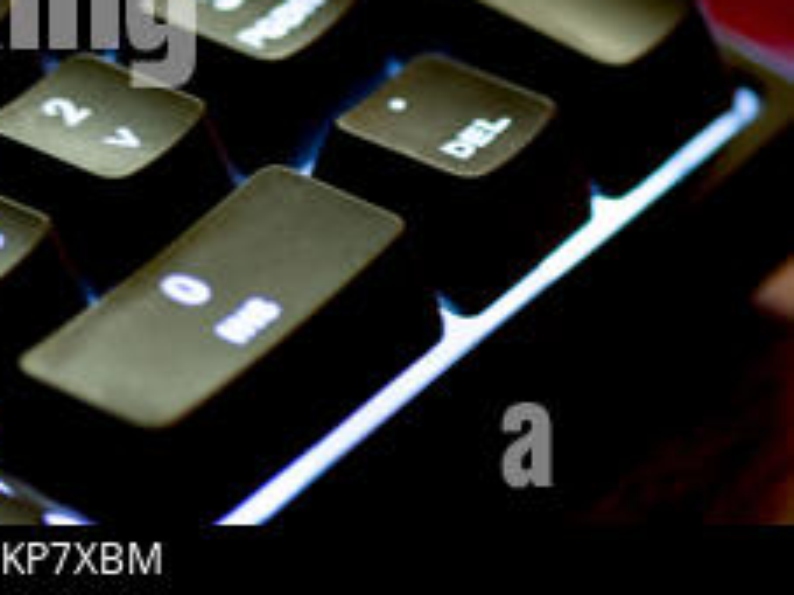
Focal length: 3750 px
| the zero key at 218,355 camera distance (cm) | 27.1 |
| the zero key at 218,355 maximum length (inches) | 1.3 |
